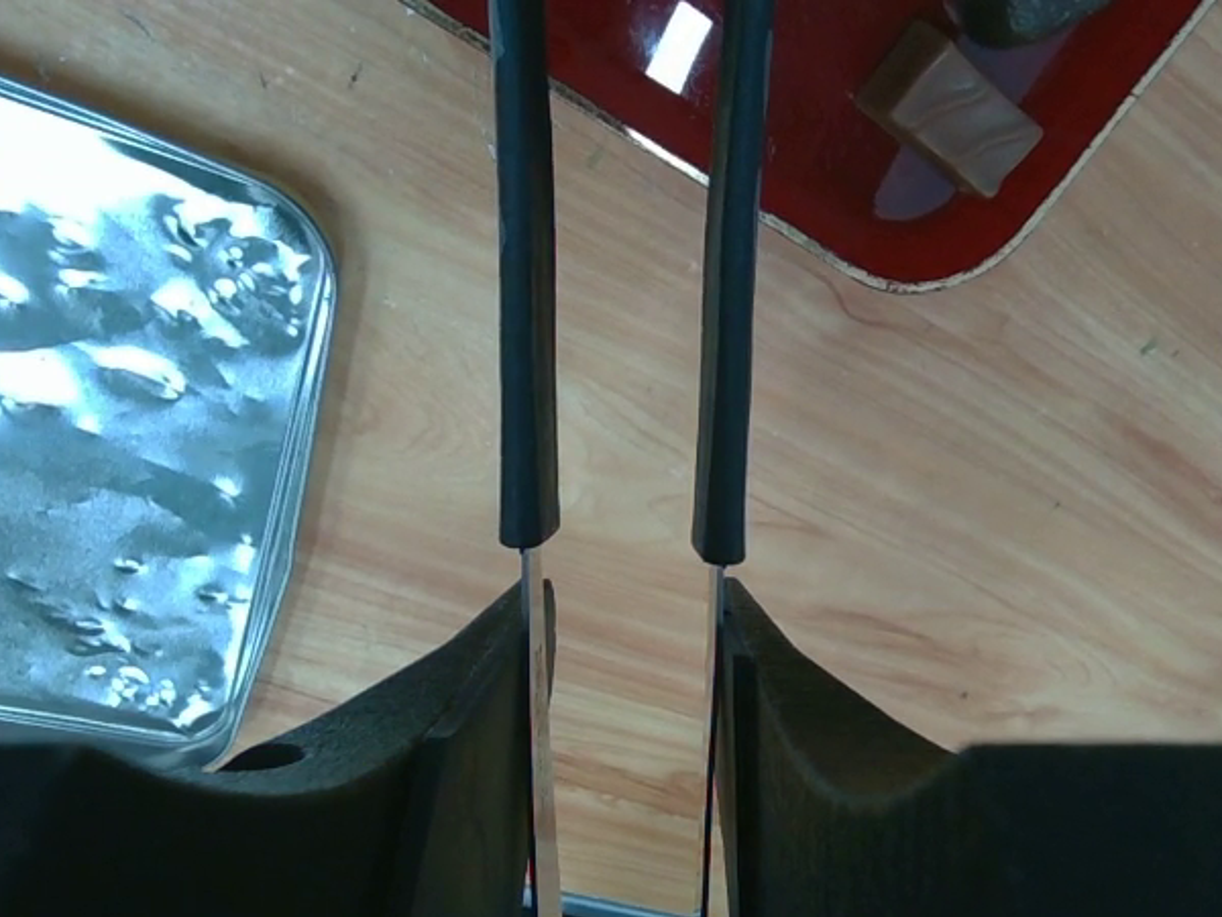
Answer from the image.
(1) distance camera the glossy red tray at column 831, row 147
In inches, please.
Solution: About 7.8 inches.
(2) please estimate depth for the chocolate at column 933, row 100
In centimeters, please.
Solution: About 18.1 centimeters.
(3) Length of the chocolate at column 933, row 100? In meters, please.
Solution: About 0.037 meters.
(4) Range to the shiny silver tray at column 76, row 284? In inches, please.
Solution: About 7.6 inches.
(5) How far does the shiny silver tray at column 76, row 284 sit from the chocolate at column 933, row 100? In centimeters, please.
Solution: About 19.0 centimeters.
